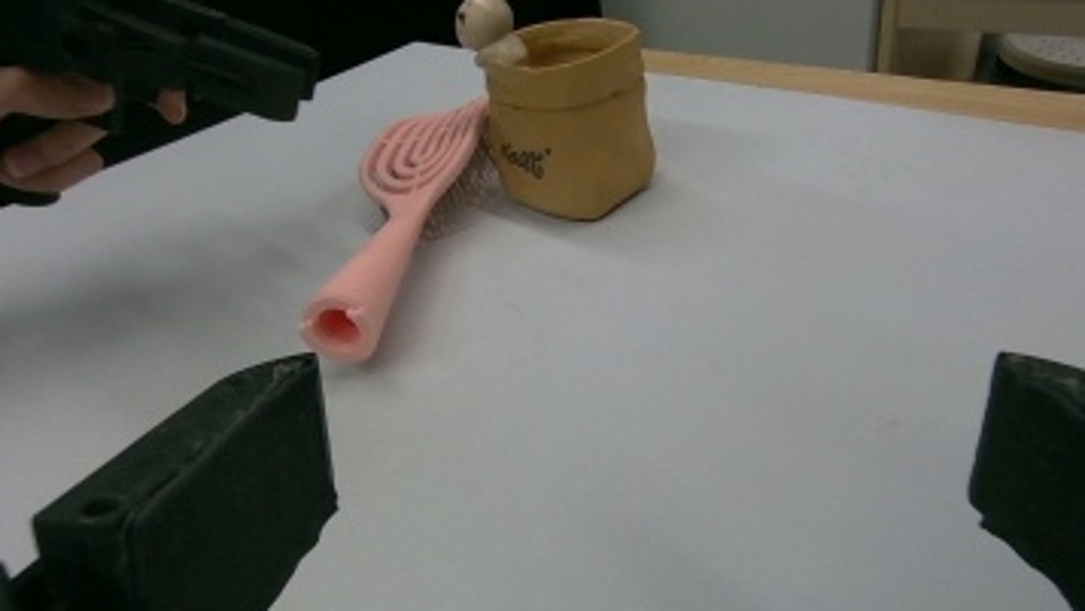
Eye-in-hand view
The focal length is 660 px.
Can you confirm whether the tan pouch at (569,135) is wider than 50 mm? Format: JSON
Answer:
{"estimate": true}
If the pink vented hairbrush at (427,162) marks the destination, how far should the tan pouch at (569,135) travel left/right, up/down and forward/back as the camera sees it? In mm, please. Count right and up and forward as positive. Format: JSON
Answer:
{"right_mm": -75, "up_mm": -2, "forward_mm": 41}
